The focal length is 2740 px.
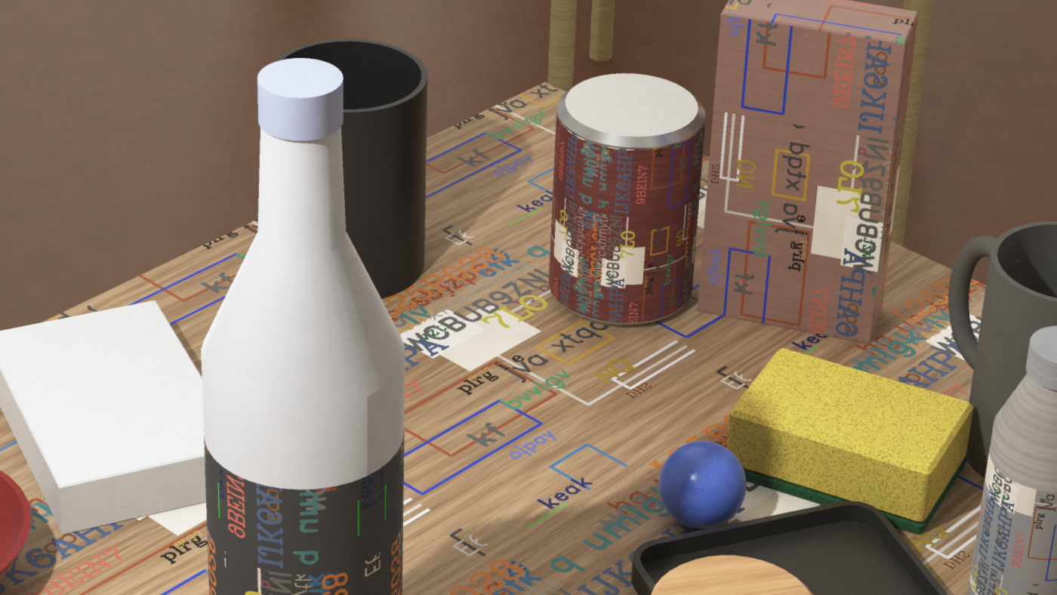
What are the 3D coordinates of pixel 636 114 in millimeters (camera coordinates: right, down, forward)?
(53, -90, 1350)

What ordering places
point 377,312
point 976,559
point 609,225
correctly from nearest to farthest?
point 377,312 → point 976,559 → point 609,225

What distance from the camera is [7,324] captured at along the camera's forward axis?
9.399ft

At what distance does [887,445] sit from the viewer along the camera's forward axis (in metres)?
1.245

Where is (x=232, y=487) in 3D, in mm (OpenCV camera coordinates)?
(-110, 71, 1022)

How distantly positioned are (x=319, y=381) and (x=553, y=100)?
62.4 cm

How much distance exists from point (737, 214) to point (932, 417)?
0.163 meters

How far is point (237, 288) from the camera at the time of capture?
1.001 metres

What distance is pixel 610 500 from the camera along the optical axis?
1264 millimetres

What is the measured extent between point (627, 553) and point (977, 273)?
72.76 inches

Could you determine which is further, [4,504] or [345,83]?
[345,83]

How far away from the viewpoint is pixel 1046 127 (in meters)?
3.311

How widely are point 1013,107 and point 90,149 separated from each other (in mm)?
1115

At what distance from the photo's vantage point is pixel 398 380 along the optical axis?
3.335 feet

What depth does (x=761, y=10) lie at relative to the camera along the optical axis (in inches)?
51.86

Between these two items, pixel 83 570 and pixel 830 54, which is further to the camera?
pixel 830 54

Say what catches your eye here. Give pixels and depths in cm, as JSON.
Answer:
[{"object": "ball", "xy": [702, 485], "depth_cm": 122.3}, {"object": "can", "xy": [625, 198], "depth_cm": 134.5}]

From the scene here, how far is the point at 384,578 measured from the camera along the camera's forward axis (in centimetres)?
105.5
